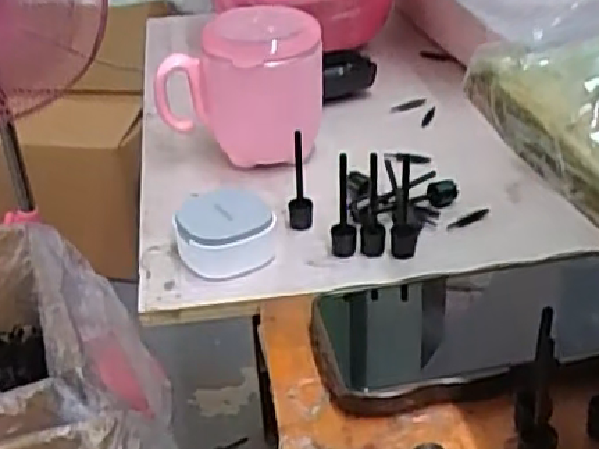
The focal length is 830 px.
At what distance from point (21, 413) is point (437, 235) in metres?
0.47

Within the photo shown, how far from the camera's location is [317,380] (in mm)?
394

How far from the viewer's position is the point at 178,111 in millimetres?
576

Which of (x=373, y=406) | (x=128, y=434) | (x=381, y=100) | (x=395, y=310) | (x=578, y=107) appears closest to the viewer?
(x=578, y=107)

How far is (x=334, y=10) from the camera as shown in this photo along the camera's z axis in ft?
2.17

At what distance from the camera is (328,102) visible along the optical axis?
0.65 meters

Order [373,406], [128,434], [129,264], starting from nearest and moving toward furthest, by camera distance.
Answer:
[373,406] → [128,434] → [129,264]

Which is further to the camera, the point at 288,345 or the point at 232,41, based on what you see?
the point at 232,41

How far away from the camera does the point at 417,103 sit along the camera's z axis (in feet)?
2.09

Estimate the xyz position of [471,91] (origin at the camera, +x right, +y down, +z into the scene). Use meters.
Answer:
(0.072, -0.056, 0.346)

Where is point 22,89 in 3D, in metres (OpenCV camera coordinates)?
(-0.379, -0.185, 1.137)

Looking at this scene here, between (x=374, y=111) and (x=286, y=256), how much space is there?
19.6cm

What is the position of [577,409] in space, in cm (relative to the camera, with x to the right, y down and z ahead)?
(11.8, 7.8, 35.7)

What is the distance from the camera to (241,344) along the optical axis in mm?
1452

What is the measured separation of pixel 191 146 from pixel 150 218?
3.18 inches

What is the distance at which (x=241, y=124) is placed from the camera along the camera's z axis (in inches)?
21.90

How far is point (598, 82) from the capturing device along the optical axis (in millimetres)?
294

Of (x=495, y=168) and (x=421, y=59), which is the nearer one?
(x=495, y=168)

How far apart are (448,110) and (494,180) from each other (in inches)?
4.27

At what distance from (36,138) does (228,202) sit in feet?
3.88

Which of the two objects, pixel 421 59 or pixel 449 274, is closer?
pixel 449 274

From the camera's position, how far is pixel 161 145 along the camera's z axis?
0.60 meters

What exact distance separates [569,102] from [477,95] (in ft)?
0.18
